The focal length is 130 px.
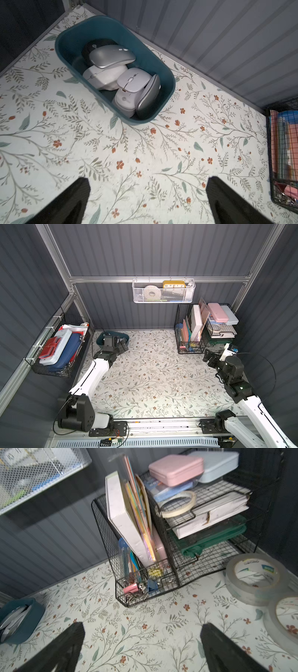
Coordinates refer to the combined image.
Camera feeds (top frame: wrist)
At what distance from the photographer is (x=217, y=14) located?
309 mm

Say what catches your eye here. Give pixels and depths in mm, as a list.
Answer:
- storage box (164, 76): 319 mm
- silver mouse (112, 56): 279 mm

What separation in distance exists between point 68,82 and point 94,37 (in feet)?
0.410

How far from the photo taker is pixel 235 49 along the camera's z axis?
361 millimetres

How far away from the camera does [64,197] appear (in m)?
0.071

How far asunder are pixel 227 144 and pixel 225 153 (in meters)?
0.028

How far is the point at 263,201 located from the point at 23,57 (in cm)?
68.9

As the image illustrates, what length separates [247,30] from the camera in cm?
31.4

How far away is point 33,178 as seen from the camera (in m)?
0.214

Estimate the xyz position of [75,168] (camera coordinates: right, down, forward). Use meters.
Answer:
(-0.142, 0.101, 0.238)

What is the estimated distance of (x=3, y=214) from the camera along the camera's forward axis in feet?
0.623

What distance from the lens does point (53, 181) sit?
0.727 ft

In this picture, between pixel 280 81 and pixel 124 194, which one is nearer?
pixel 124 194

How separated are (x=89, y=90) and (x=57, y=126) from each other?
0.317ft

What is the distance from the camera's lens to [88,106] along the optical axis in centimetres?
28.2

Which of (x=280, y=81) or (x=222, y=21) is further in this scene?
(x=280, y=81)

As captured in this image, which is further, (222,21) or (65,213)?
(222,21)

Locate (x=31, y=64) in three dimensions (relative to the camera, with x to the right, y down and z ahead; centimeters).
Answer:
(-26.0, -9.8, 27.1)
